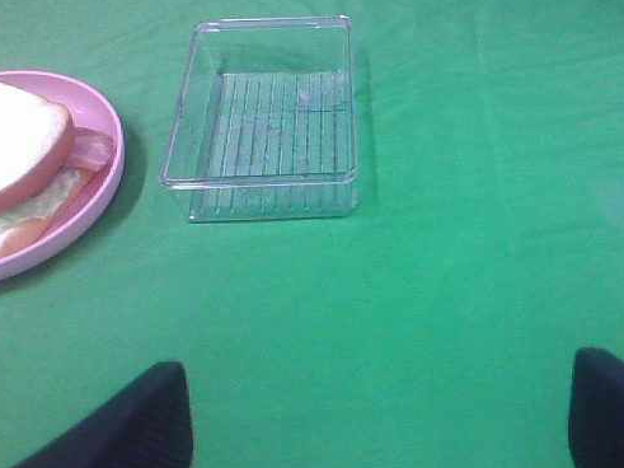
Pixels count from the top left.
<question>tcp to the slice at (x=20, y=135) along the approach axis, how far
No need to be exact. Say it as you would aloud.</question>
<answer>Thirteen inches.</answer>
<question>Operator question: is the slice at (x=20, y=135) to the gripper's left in this view? (Y/N)</question>
<answer>Y.</answer>
